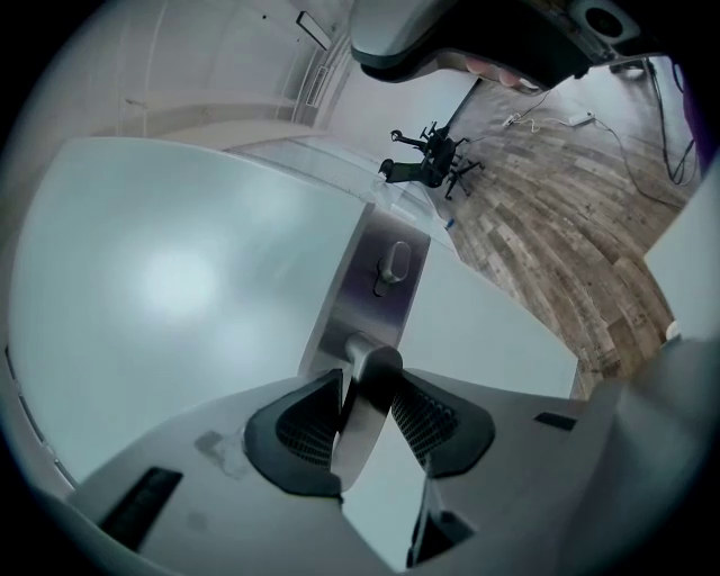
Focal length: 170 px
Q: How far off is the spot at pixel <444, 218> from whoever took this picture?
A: Around 209 centimeters.
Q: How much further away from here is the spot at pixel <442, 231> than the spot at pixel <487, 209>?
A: Around 51 centimeters, I think.
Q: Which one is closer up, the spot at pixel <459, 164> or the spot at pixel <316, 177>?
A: Pretty sure it's the spot at pixel <316, 177>.
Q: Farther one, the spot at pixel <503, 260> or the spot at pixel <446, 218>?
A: The spot at pixel <446, 218>, I'd say.
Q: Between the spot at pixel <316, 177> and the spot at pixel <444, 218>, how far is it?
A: The distance is about 172 centimeters.
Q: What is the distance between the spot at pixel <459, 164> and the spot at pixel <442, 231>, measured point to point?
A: I'd say 115 centimeters.
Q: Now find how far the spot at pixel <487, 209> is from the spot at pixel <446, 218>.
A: I'd say 77 centimeters.
